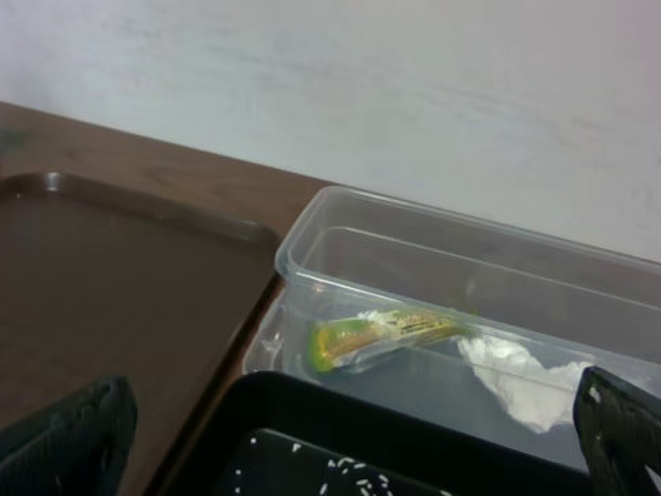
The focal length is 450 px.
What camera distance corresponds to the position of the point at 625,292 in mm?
341

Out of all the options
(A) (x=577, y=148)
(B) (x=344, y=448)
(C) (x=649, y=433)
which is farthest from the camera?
(A) (x=577, y=148)

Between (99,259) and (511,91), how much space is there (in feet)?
1.550

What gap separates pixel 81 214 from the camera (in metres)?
0.444

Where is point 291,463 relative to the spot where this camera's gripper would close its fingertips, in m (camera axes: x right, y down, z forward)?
(-0.026, 0.091, 0.165)

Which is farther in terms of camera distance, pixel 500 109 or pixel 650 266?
pixel 500 109

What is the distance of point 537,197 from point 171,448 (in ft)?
1.672

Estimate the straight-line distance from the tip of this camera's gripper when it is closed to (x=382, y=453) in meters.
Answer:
0.190

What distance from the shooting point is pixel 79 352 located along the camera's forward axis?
30.1cm

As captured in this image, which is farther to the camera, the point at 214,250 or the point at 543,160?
the point at 543,160

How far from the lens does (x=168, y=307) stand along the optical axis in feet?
1.150

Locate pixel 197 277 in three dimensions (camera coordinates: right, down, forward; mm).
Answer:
(-114, 25, 388)

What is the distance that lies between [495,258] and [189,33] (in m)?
0.473

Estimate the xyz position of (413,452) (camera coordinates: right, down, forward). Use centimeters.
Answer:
(4.8, 11.8, 25.6)

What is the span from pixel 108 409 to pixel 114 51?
25.35 inches

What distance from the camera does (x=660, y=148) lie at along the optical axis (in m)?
0.508

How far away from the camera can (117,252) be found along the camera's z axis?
399 millimetres

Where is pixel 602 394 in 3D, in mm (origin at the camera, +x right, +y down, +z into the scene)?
(51, 28, 81)

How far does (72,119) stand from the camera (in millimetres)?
668

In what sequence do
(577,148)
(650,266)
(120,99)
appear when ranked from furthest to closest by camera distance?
1. (120,99)
2. (577,148)
3. (650,266)

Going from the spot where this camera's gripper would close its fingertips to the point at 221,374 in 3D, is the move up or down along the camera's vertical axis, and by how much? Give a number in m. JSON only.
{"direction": "down", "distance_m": 0.050}

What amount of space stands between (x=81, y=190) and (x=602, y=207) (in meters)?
0.615

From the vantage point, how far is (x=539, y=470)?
0.778 ft

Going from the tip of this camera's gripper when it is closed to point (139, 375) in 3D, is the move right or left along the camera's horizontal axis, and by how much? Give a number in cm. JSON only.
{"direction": "left", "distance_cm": 12.6}

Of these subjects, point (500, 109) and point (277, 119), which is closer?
point (500, 109)

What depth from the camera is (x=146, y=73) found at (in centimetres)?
61.1

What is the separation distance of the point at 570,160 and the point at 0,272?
597 millimetres
